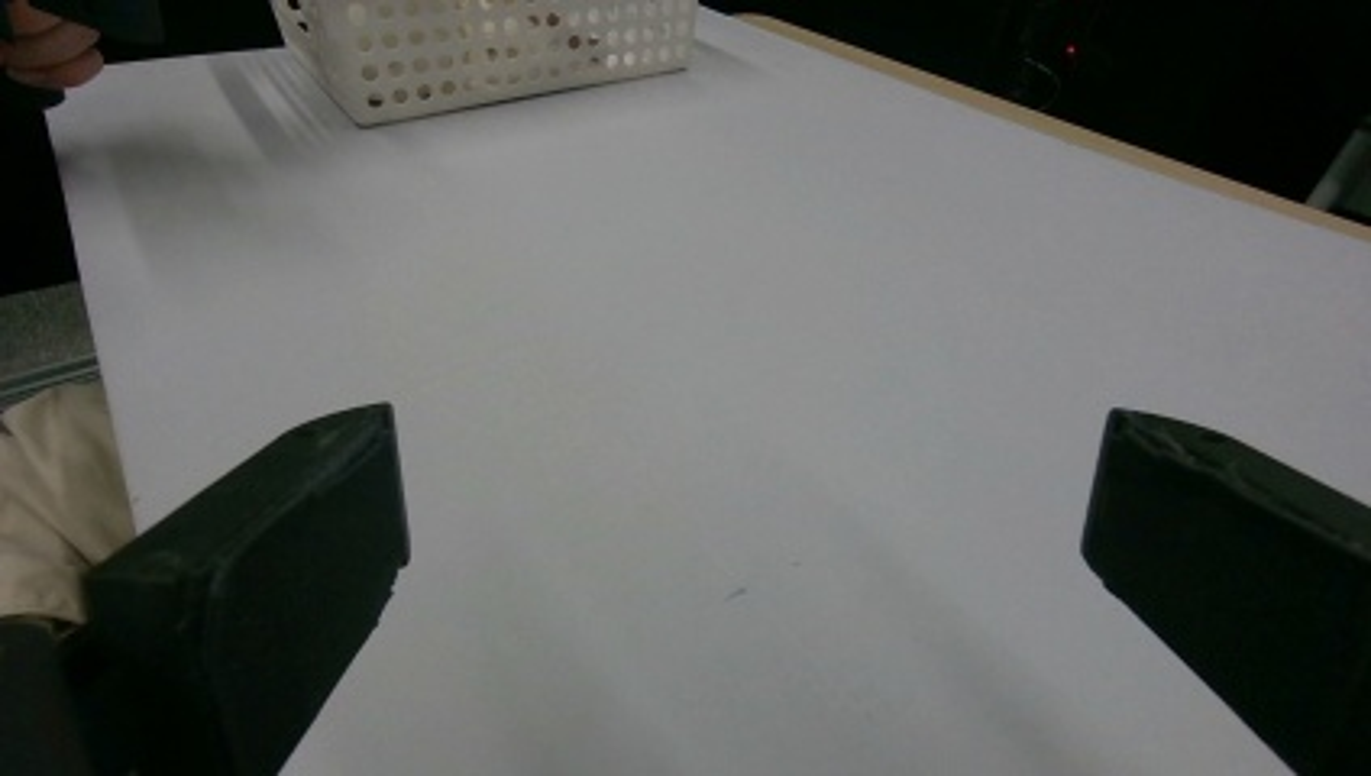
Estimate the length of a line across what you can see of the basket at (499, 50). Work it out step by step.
Actual span: about 24.0 cm
Edges: (312, 63), (687, 63)
Apparent span = 687 - 312 = 375 px
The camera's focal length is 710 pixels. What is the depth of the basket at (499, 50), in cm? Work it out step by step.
Distance = focal length * actual span / apparent span = 710 * 24.0 / 375 = 45.4 cm
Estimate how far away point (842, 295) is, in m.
0.294
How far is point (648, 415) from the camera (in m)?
0.234
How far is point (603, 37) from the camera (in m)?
0.451
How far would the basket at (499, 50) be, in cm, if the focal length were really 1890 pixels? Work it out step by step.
Distance = focal length * actual span / apparent span = 1890 * 24.0 / 375 = 121.0 cm
